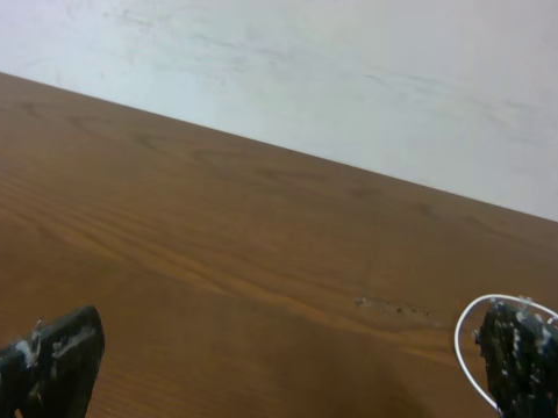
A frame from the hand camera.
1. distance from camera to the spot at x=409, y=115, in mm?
About 550 millimeters.
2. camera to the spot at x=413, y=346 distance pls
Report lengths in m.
About 0.316 meters.
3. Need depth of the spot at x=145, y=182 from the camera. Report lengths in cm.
About 45.9 centimeters.
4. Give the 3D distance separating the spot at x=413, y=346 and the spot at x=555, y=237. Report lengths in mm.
About 354 millimeters.
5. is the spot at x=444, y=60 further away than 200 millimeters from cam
Yes.
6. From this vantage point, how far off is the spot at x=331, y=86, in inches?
About 21.9 inches.
